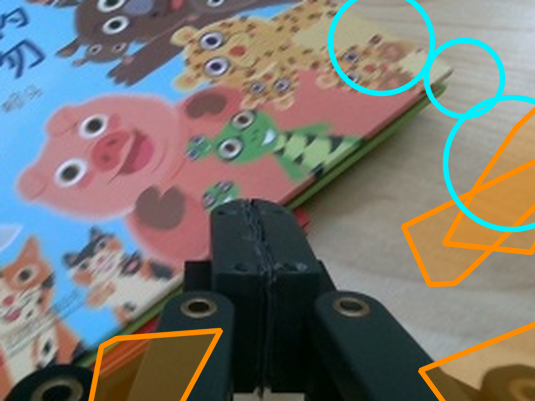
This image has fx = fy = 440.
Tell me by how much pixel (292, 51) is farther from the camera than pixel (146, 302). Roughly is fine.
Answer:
Around 4 centimetres.
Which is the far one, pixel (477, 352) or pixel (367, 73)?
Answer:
Pixel (367, 73).
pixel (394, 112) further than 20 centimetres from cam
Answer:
No.
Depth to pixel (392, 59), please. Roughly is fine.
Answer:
Around 14 centimetres.
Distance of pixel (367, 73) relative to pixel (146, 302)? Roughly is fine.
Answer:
Around 9 centimetres.
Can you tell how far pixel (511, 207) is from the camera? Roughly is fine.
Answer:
Around 13 centimetres.
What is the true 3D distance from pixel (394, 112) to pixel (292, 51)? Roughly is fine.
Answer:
Around 4 centimetres.
